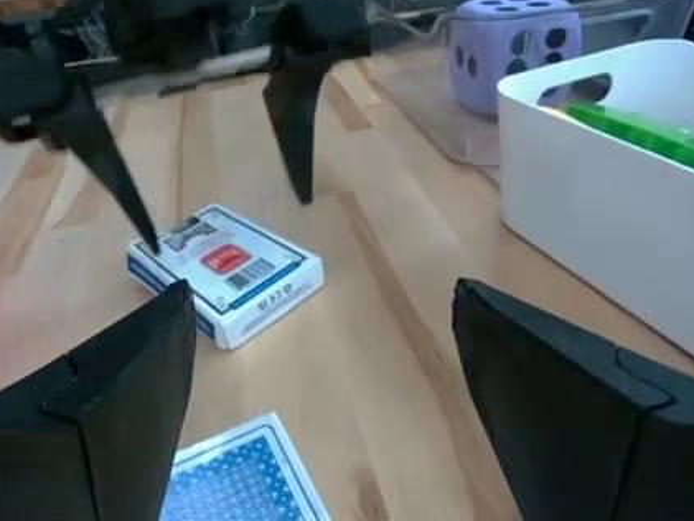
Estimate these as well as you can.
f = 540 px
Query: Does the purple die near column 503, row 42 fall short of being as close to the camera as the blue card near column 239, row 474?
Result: yes
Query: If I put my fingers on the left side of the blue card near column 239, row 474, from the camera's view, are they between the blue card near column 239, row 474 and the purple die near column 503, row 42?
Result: no
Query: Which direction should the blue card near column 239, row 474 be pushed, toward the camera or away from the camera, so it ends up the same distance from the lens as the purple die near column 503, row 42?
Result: away from the camera
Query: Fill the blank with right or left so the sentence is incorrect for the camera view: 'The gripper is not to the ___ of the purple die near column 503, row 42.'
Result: left
